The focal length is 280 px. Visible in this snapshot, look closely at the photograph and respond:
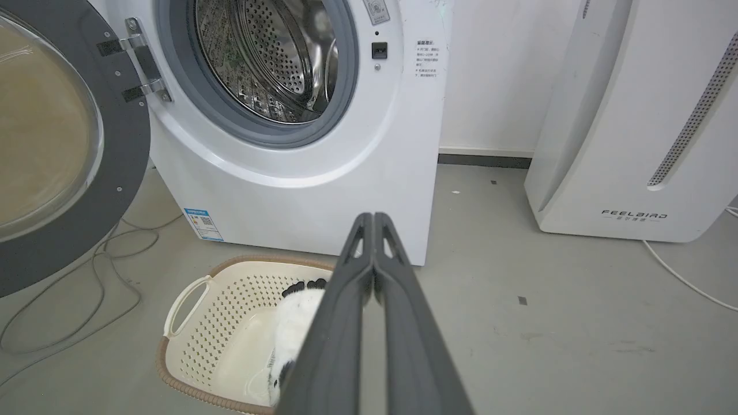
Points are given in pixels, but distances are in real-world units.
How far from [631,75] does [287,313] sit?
720 mm

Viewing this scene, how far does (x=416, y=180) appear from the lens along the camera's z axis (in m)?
0.513

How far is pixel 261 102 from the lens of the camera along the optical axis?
80.8 centimetres

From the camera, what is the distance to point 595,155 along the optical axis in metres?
0.575

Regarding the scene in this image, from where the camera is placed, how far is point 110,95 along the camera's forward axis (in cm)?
43.0

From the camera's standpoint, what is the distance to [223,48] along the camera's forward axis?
73.7 cm

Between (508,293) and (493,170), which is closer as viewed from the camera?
(508,293)

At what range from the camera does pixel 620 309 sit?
1.900 feet

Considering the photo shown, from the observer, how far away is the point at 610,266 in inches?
26.08

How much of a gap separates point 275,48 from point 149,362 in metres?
0.823

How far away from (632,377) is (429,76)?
629 millimetres

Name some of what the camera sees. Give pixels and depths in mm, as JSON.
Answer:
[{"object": "white washing machine", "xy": [299, 195], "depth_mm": 591}, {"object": "cream laundry basket", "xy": [202, 323], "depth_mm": 498}]

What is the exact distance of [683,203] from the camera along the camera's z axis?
1.973ft

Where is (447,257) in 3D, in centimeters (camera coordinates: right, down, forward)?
(20.3, 13.5, 72.0)

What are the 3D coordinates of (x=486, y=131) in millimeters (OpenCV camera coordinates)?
(400, -246, 947)

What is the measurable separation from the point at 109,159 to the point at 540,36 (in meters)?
1.025

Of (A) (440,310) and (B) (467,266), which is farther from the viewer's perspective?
(B) (467,266)

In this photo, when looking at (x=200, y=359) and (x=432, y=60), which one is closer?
(x=432, y=60)
